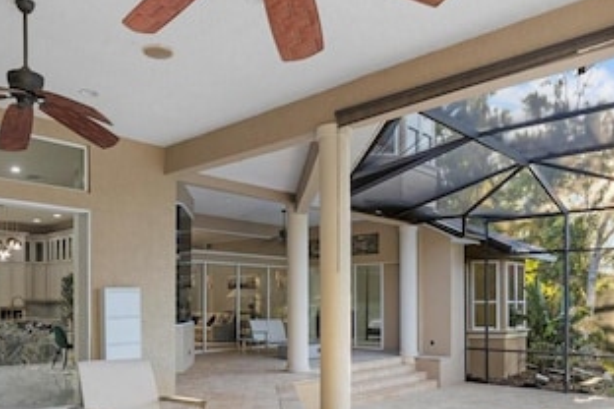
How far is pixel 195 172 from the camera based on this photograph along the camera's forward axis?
6559 millimetres

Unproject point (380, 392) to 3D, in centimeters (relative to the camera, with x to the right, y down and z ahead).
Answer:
(111, 288, 768)

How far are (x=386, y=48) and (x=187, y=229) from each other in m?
6.25

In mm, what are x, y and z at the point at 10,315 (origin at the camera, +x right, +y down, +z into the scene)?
(-6931, 2608, 11299)

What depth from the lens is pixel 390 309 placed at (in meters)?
10.9

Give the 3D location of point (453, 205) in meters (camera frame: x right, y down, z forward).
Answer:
(2.26, 0.09, 8.53)

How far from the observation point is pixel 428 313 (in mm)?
9910

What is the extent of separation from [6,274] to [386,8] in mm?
11430

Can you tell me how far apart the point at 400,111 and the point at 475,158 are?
2830 mm

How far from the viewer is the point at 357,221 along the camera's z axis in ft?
38.1

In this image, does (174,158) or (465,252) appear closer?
(174,158)

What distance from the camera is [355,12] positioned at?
12.2ft

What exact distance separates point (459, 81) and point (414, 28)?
20.2 inches

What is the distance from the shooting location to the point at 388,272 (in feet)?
36.8

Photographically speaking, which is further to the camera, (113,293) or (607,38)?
(113,293)

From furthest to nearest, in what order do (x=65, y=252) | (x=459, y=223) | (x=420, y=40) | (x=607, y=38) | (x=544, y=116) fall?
(x=65, y=252) → (x=459, y=223) → (x=544, y=116) → (x=420, y=40) → (x=607, y=38)

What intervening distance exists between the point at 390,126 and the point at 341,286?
2222mm

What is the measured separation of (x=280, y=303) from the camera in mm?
13769

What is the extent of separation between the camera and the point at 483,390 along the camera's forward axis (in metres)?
8.48

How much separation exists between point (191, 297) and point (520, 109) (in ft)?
27.7

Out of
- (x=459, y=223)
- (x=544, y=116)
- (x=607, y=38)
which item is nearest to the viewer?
(x=607, y=38)

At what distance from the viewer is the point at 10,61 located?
426 cm

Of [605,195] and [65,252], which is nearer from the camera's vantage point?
[605,195]
